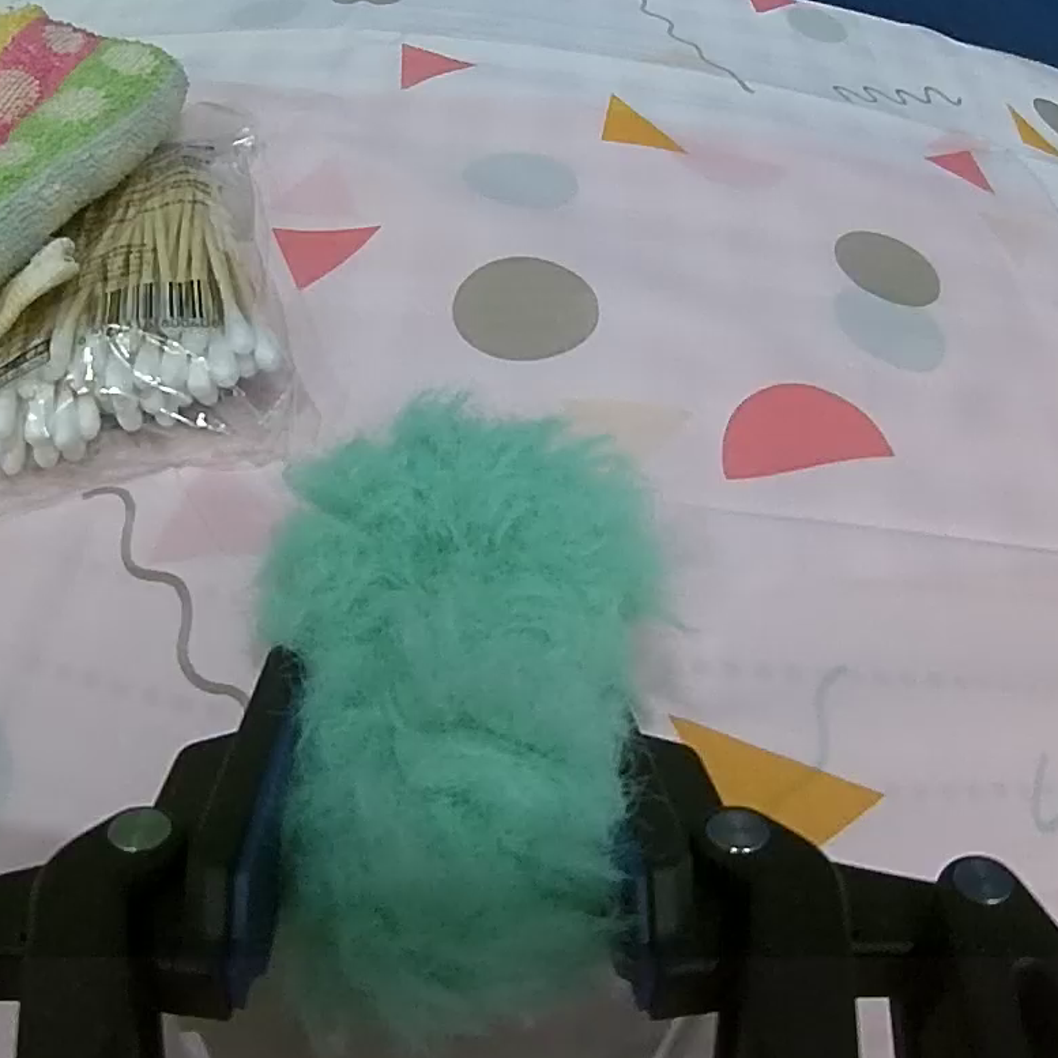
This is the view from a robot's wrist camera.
### Tell me how wide the fluffy teal plush near (463, 575) is. Roughly is fine.
4 centimeters

### Where along the depth axis is the fluffy teal plush near (463, 575), counting from the camera? Roughly is fine.
11 centimeters

